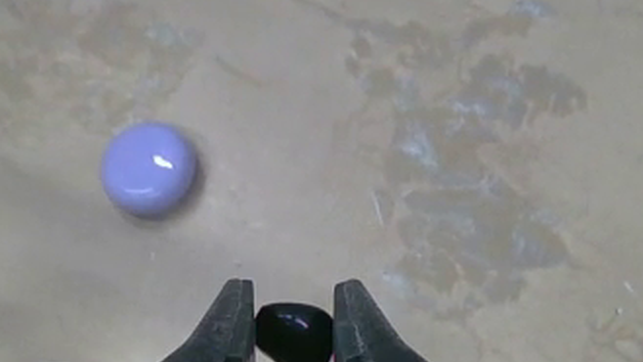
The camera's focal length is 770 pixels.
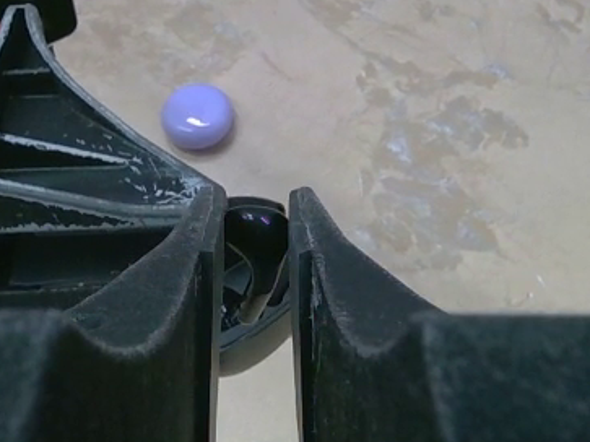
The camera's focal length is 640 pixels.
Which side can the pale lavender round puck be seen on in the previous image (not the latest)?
Left.

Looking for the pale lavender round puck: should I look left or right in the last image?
Left.

